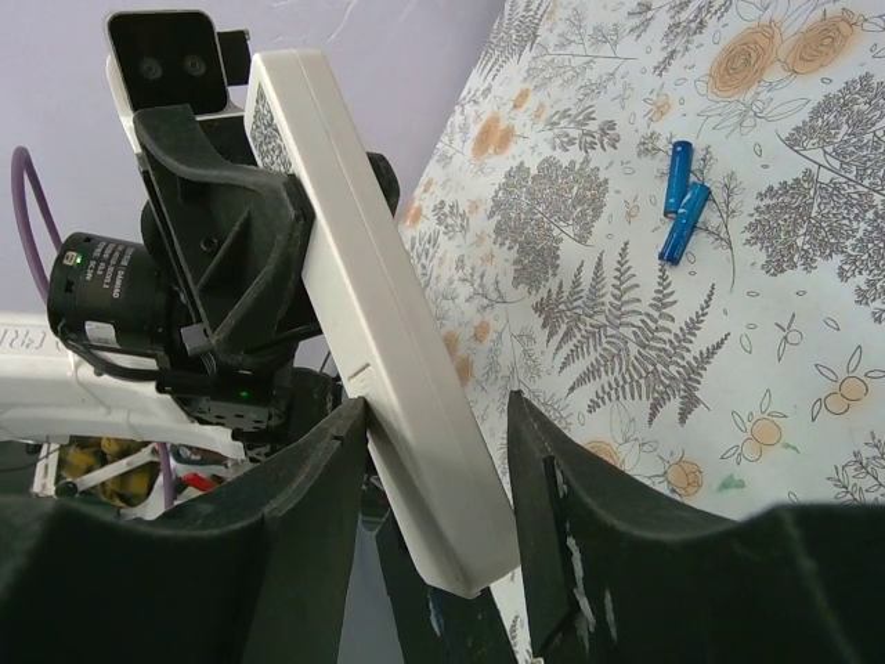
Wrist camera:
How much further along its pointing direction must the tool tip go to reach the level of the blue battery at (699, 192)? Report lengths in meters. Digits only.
0.158

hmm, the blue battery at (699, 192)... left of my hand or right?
right

